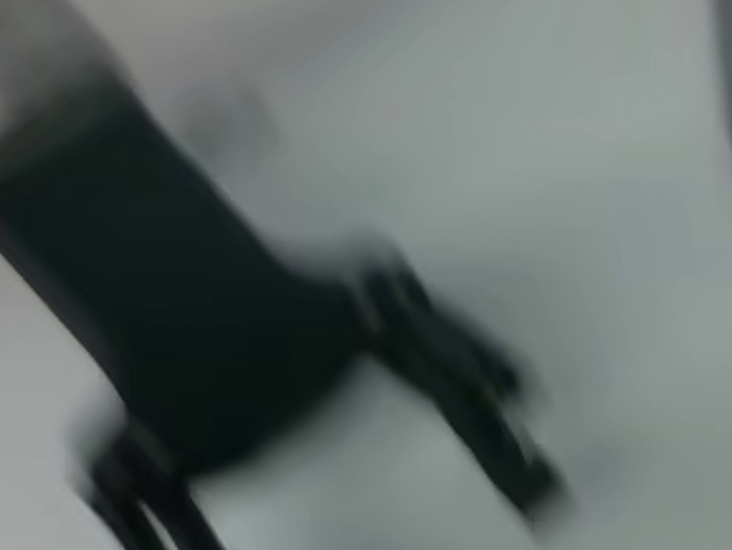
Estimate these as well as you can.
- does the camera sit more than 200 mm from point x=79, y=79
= yes
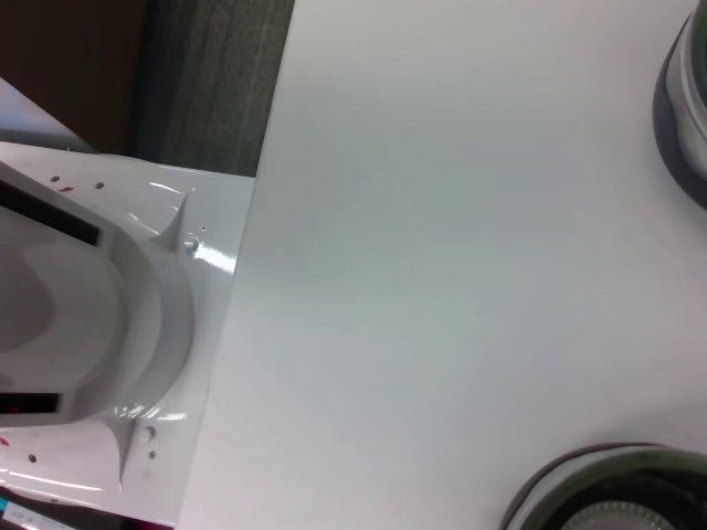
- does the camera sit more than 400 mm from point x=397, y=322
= no
